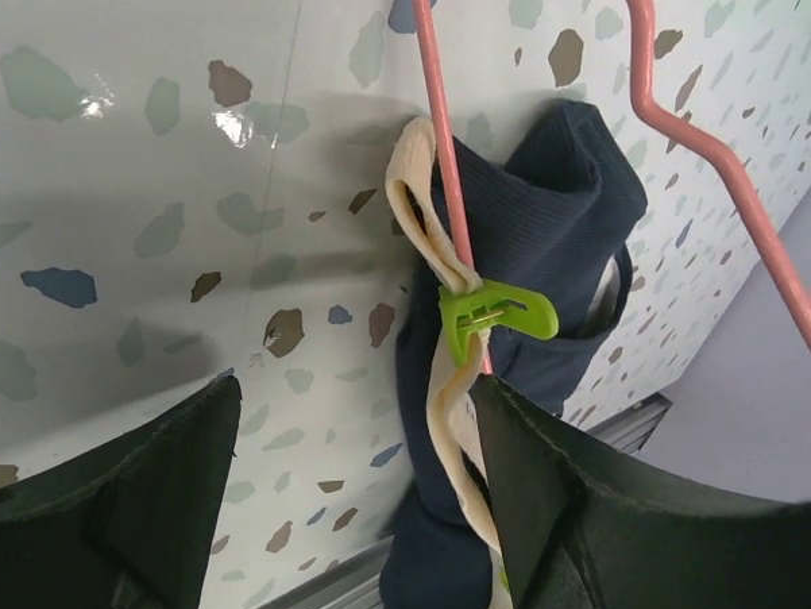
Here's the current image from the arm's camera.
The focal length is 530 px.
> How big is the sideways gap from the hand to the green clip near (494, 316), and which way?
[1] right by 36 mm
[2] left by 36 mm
1
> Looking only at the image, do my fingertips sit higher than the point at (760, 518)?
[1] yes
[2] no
1
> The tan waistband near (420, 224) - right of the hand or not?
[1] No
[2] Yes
2
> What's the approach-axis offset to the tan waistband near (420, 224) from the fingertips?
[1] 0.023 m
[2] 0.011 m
1
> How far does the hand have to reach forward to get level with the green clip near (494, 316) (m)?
0.008 m
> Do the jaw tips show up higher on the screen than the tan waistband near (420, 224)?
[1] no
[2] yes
1
